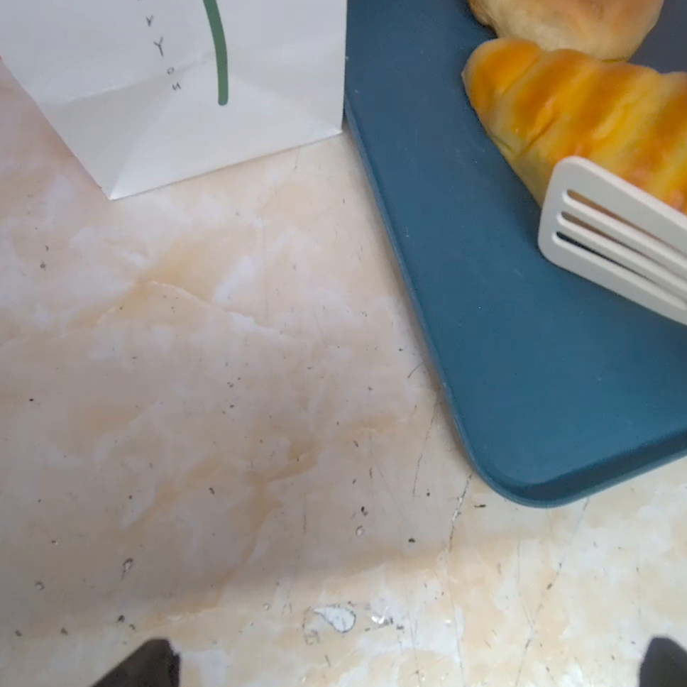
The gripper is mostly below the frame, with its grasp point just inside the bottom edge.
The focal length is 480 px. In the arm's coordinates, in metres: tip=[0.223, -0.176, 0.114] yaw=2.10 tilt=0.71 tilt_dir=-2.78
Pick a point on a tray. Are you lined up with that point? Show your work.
Tray: at (513, 360)
Spot straight below the gripper: (365, 590)
Gap right in the picture ≈ 0.066 m
Gap up in the picture ≈ 0.092 m
Picture right, in the arm's axes = (cos(yaw), sin(yaw)) = (cos(2.10), sin(2.10)) = (-0.505, 0.863)
Picture up, in the arm's axes = (-sin(yaw), cos(yaw)) = (-0.863, -0.505)
Move = gap right × picture right + gap up × picture up = 0.066 × (-0.505, 0.863) + 0.092 × (-0.863, -0.505) = (-0.113, 0.010) m
New position = tip + move = (0.223, -0.176) + (-0.113, 0.010) = (0.110, -0.166) m
Length of the move = √((-0.113)² + 0.010²) = 0.113 m
Lined up (within 0.02 m)? 0.113 ≥ 0.02, so no
